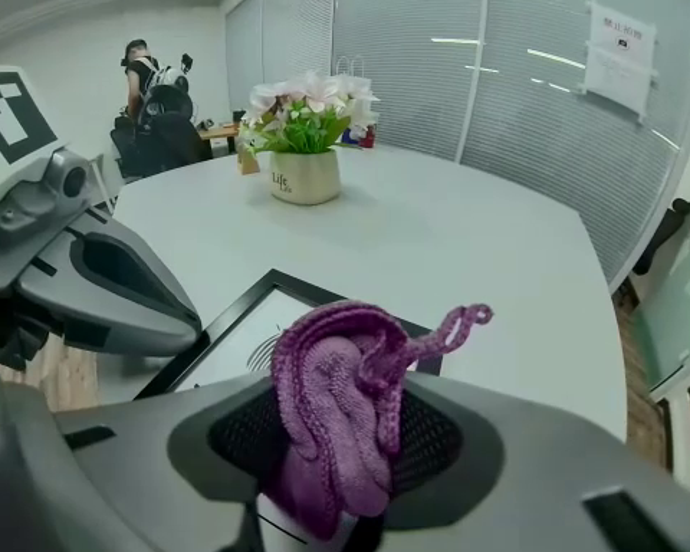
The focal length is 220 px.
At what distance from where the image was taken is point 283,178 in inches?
12.25

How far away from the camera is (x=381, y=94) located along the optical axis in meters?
1.141

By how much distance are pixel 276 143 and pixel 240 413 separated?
12.87 inches

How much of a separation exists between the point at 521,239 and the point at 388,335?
1.137 feet

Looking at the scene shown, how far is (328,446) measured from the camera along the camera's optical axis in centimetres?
7.5

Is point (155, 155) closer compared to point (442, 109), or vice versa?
point (155, 155)

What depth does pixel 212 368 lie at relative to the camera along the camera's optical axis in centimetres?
12.1

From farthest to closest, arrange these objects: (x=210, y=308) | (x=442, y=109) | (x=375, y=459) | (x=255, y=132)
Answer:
1. (x=442, y=109)
2. (x=255, y=132)
3. (x=210, y=308)
4. (x=375, y=459)

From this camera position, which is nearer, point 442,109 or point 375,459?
point 375,459

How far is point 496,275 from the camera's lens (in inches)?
8.71

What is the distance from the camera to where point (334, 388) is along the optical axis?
79 mm

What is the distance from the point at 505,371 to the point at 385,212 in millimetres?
260

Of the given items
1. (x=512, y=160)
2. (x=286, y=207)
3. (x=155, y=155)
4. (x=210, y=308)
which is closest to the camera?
(x=210, y=308)

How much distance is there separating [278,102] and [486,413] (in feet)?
1.125

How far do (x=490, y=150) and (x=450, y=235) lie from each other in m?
1.071

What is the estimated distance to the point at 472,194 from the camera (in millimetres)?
434

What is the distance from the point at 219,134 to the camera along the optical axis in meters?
1.341

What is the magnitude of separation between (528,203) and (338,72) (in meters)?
1.607

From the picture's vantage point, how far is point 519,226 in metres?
0.332

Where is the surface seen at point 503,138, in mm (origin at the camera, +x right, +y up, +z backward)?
(810, 680, -847)

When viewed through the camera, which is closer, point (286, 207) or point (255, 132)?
point (255, 132)

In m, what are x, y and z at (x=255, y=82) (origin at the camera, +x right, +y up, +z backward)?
(-1.017, 2.228, -1.863)

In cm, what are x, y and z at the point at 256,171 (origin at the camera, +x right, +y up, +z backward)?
(-21.3, 25.2, -46.9)
